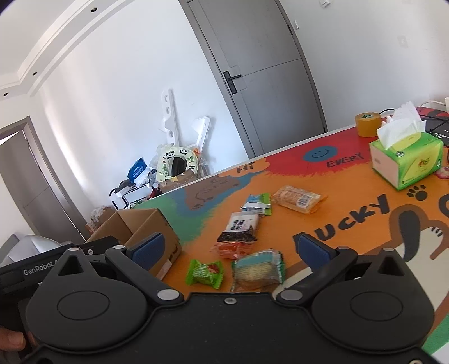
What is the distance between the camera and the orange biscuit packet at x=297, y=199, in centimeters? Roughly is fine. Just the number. 34
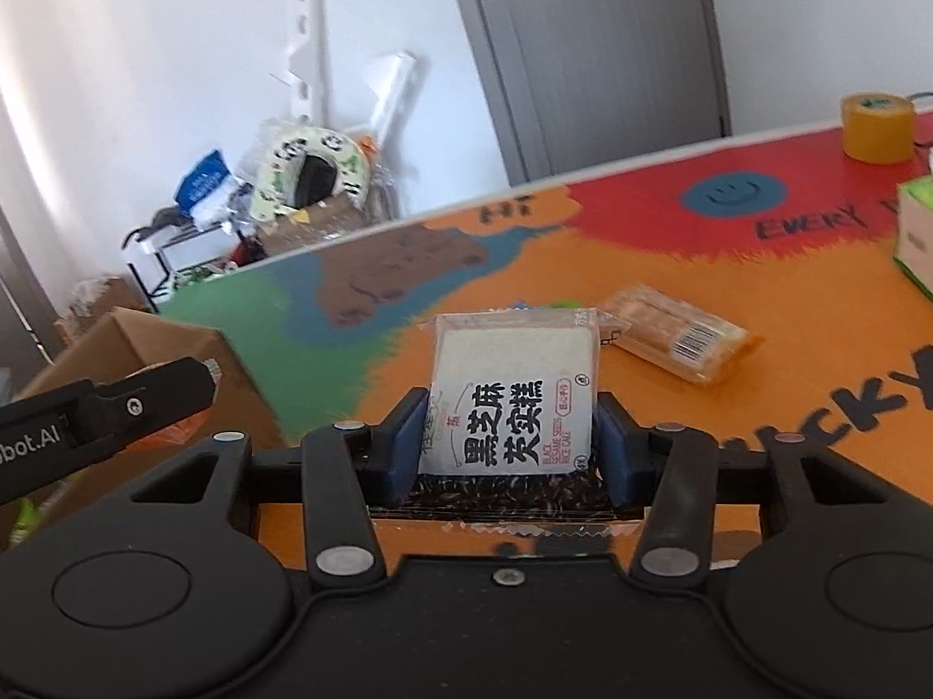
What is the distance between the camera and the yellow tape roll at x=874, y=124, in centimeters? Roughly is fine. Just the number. 42
